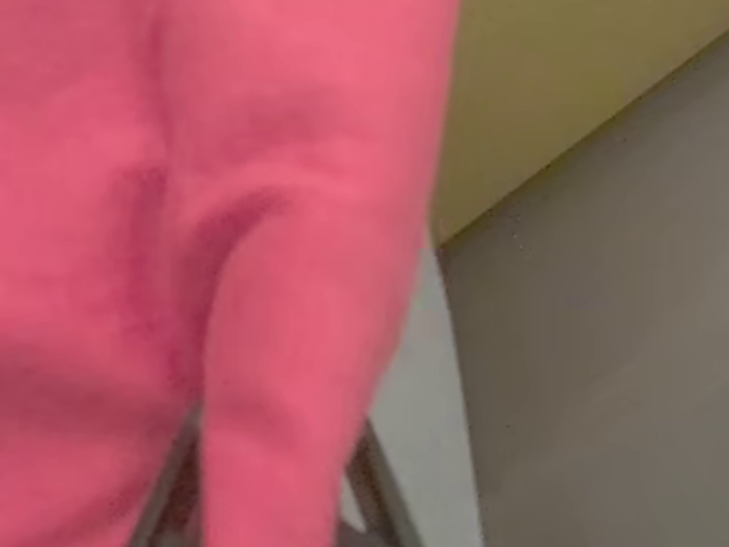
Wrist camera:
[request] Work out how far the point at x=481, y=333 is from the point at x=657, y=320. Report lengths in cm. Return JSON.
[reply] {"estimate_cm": 13.6}
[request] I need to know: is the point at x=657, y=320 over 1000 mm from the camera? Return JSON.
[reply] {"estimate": false}
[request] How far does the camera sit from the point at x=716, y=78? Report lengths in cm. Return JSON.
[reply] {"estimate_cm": 53.1}
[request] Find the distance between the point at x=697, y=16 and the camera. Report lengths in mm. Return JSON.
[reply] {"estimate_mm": 509}
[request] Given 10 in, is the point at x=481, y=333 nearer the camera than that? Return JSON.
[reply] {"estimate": false}
